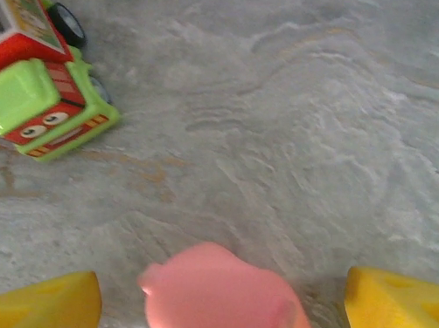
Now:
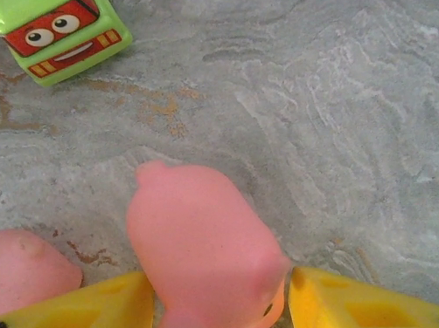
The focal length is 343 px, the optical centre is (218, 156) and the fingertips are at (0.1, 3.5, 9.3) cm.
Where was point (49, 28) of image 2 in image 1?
[41, 124]
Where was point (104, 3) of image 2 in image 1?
[90, 92]
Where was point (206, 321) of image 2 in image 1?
out of view
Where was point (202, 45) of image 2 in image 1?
[184, 116]
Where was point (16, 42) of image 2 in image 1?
[13, 137]
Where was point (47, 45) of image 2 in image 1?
[41, 135]
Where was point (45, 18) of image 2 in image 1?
[37, 118]
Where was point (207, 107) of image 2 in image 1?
[191, 174]
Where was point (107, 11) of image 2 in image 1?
[93, 100]
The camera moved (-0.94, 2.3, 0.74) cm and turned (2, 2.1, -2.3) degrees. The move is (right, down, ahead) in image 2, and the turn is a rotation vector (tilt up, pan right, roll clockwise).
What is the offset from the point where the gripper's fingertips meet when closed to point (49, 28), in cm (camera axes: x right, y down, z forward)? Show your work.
In image 1: (41, 124)
Lens distortion: small
Without the rotation = (41, 124) rotated by (-2, -2.1, 2.3) degrees = (27, 128)
Parallax in y = 128 - 28 = 100 px
Pixels from centre = 128 - 156 = -28 px
Depth = (focal length * move down - pixels from centre * move ahead) / parallax = (343 * 2.3 - (-28) * 0.74) / 100 = (788.9 - (-20.72)) / 100 = 809.62 / 100 = 8.1 cm
Right of the camera = (x - centre x) * depth / focal length = (49 - 218) * 8.1 / 343 = -4.0 cm
Down from the camera = (y - centre y) * depth / focal length = (28 - 156) * 8.1 / 343 = -3.0 cm
From the fingertips = (right, down, depth) - fingertips = (-4.0, -3.0, 8.1) - (0.1, 3.5, 9.3) = (-4.1, -6.5, -1.2) cm
Between the fingers? no
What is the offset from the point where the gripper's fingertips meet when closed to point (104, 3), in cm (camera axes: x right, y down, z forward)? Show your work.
In image 1: (90, 92)
Lens distortion: small
Without the rotation = (90, 92) rotated by (-2, -2.1, 2.3) degrees = (79, 98)
Parallax in y = 98 - 3 = 95 px
Pixels from centre = 98 - 156 = -58 px
Depth = (focal length * move down - pixels from centre * move ahead) / parallax = (343 * 2.3 - (-58) * 0.74) / 95 = (788.9 - (-42.92)) / 95 = 831.82 / 95 = 8.8 cm
Right of the camera = (x - centre x) * depth / focal length = (104 - 218) * 8.8 / 343 = -2.9 cm
Down from the camera = (y - centre y) * depth / focal length = (3 - 156) * 8.8 / 343 = -3.9 cm
From the fingertips = (right, down, depth) - fingertips = (-2.9, -3.9, 8.8) - (0.1, 3.5, 9.3) = (-3.0, -7.4, -0.5) cm
Between the fingers? no
